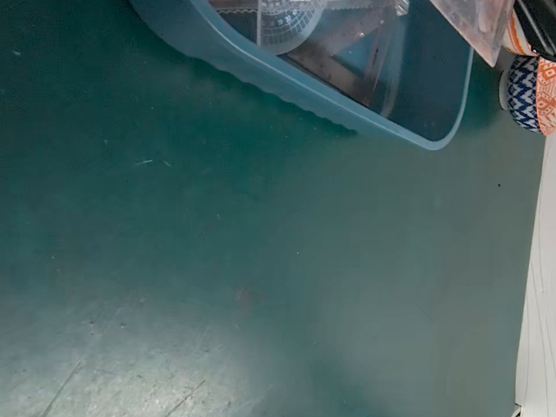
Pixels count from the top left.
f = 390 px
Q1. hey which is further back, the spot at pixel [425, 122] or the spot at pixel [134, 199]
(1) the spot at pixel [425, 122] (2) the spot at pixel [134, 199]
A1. 1

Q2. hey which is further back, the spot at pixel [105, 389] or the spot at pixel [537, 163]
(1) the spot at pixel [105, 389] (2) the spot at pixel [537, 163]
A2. 2

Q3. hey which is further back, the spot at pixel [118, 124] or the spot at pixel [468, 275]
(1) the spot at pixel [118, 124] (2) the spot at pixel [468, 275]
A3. 2

